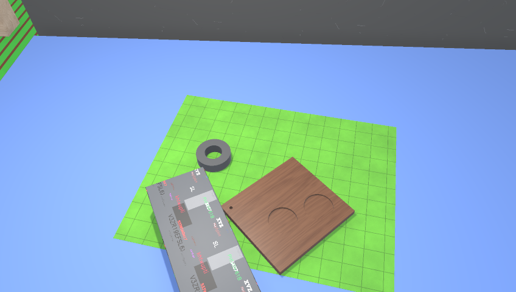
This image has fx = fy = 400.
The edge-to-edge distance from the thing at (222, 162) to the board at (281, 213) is 64mm.
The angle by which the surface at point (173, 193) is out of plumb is 90°.
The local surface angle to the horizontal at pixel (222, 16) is 90°.
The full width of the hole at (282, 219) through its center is 48mm.
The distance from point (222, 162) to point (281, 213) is 142mm.
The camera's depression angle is 49°.
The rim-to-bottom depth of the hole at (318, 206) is 3mm.
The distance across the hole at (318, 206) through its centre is 50mm.
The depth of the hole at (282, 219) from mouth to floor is 4mm.
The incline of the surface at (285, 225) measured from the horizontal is 0°.
